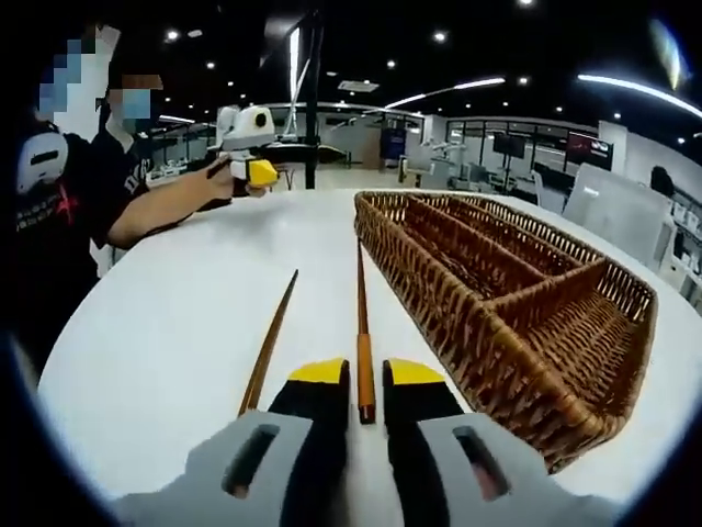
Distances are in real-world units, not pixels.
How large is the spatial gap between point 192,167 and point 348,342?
2.40 metres

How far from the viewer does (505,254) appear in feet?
0.56

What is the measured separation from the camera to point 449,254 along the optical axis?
24.9 cm

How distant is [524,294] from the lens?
111 millimetres

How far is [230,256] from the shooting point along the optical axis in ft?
0.81

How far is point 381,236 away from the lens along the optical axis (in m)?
0.22

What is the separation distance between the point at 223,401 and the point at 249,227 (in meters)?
0.29

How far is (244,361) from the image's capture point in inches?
4.94

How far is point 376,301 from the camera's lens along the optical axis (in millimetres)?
190

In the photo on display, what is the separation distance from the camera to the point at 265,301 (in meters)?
0.18

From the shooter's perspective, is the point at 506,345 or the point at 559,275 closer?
the point at 506,345

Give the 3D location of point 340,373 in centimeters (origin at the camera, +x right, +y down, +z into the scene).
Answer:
(-1.0, 5.4, 9.5)

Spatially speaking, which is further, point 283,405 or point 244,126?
point 244,126

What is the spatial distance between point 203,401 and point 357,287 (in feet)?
0.52

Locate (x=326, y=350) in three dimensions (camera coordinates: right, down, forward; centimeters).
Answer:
(-2.4, 6.2, 14.0)

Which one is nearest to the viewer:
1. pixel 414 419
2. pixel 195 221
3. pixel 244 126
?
pixel 414 419

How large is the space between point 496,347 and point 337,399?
7.1 cm
